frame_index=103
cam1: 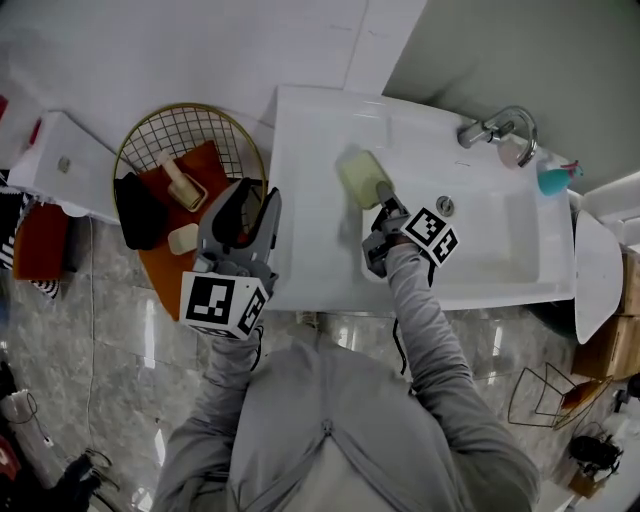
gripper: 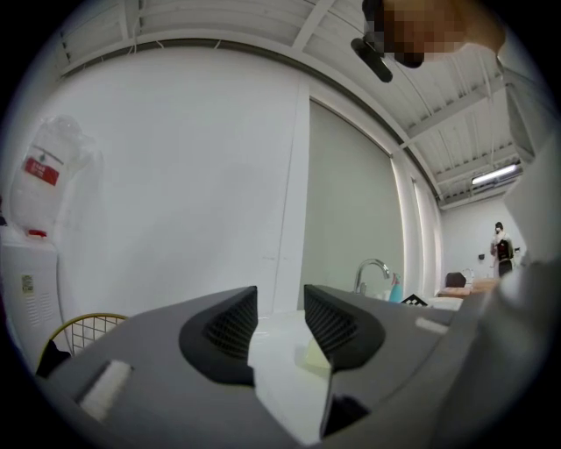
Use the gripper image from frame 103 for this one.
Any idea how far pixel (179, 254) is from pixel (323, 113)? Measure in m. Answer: Approximately 1.550 m
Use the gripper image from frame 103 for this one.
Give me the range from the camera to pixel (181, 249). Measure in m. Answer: Approximately 0.340 m
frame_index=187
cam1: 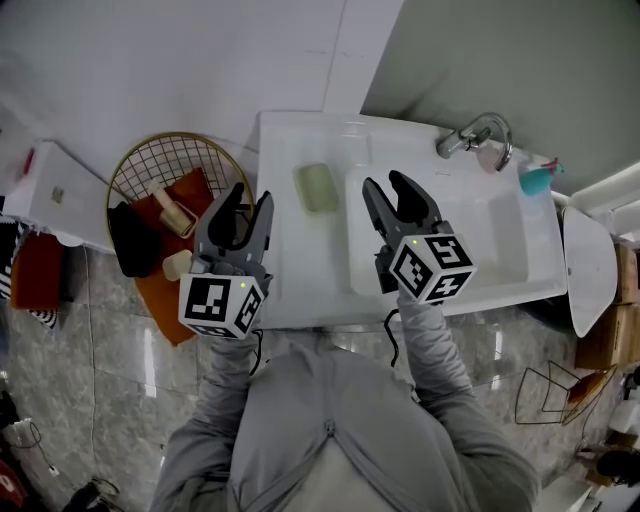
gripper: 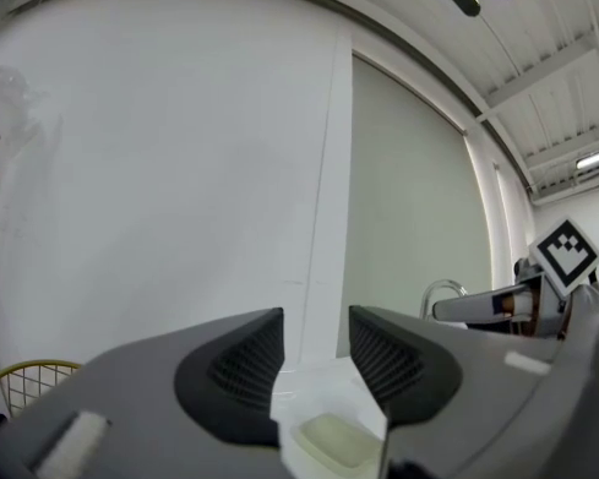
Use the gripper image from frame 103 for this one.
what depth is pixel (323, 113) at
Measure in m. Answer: Approximately 1.037 m
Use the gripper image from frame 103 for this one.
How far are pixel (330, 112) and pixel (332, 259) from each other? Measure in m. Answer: Approximately 1.462 m
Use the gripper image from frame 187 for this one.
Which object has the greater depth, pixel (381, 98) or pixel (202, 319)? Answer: Pixel (381, 98)
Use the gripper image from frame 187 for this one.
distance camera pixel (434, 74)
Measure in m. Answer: Approximately 1.008 m
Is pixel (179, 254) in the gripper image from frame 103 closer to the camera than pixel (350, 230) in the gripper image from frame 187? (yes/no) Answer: Yes
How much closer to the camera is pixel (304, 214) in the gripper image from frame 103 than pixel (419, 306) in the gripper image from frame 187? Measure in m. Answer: 0.202 m
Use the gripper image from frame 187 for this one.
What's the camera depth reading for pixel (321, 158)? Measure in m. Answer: Approximately 0.503 m
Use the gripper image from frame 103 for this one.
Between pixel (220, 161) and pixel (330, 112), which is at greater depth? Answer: Pixel (330, 112)
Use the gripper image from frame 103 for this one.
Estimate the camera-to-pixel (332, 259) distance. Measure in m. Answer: Approximately 0.728 m
